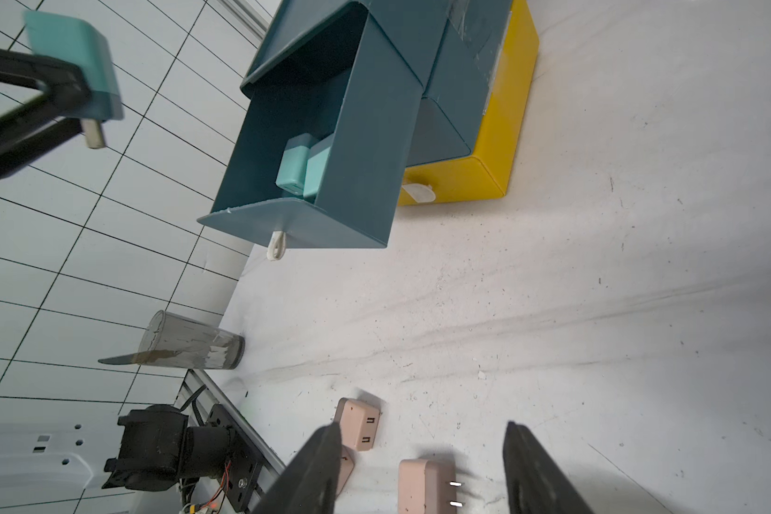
Tell me the distance from the viewpoint to the yellow box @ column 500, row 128. Give it in millimeters.
322 mm
Is the pink plug less than 400 mm from the gripper's fingertips?
yes
Estimate how far the yellow box sits to the left or right of the gripper tips. Give it in millimeters.
right: 77 mm
